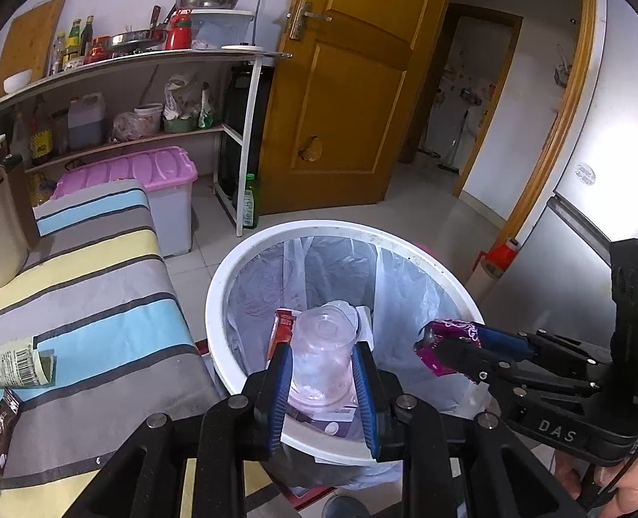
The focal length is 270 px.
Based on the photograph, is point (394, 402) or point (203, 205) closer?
point (394, 402)

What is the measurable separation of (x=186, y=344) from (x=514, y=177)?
8.185ft

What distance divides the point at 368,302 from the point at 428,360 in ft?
0.559

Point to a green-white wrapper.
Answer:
(12,361)

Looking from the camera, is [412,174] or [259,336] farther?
[412,174]

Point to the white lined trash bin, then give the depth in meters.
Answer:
(221,288), 0.195 meters

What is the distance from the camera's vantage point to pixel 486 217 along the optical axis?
211.9cm

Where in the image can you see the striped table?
(83,288)

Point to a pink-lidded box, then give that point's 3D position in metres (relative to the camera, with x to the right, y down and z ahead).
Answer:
(150, 177), at (-0.528, -0.266, 0.716)

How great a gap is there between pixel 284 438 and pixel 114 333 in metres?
0.135

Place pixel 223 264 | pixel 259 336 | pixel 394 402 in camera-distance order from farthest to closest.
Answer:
1. pixel 259 336
2. pixel 223 264
3. pixel 394 402

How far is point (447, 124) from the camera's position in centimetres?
280.0

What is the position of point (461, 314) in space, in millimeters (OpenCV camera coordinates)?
(142, 54, 242)

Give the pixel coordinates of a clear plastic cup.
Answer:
(326, 332)

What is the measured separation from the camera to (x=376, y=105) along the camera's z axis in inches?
45.76

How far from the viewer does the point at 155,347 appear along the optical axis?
0.149 m

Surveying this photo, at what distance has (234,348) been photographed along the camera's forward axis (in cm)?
17.6

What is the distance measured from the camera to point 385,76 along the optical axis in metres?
1.060

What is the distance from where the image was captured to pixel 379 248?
0.307m

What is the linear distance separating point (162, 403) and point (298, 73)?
3.652 ft

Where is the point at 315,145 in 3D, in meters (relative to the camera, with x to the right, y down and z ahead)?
(-0.016, -0.511, 1.156)

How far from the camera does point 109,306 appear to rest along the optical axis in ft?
0.527
